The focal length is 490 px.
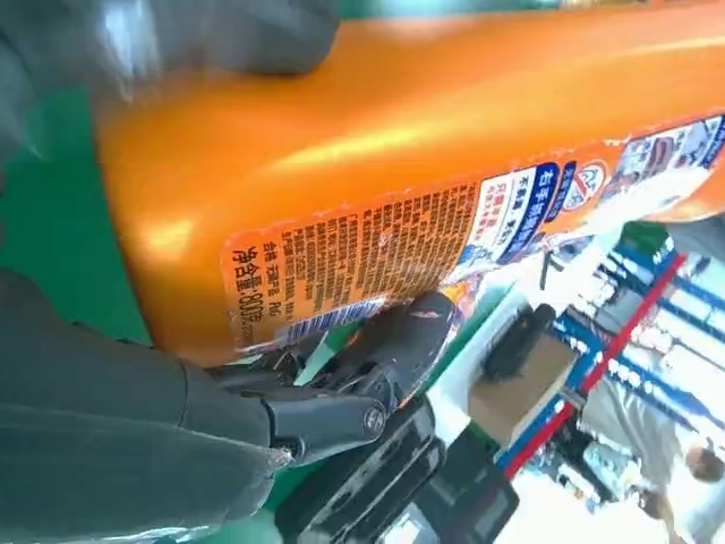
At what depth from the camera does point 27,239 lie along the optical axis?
195mm

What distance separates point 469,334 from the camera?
2.477ft

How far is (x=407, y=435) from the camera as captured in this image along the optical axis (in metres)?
0.688

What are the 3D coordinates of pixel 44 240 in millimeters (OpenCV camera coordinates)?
(-135, -13, 201)

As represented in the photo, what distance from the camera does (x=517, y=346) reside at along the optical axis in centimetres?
88.6

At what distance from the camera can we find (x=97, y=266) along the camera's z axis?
0.226 metres

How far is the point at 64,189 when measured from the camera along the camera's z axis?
0.194 metres

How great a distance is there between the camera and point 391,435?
2.004 ft

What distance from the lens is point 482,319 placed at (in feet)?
2.482

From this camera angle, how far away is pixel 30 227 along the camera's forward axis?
0.634ft
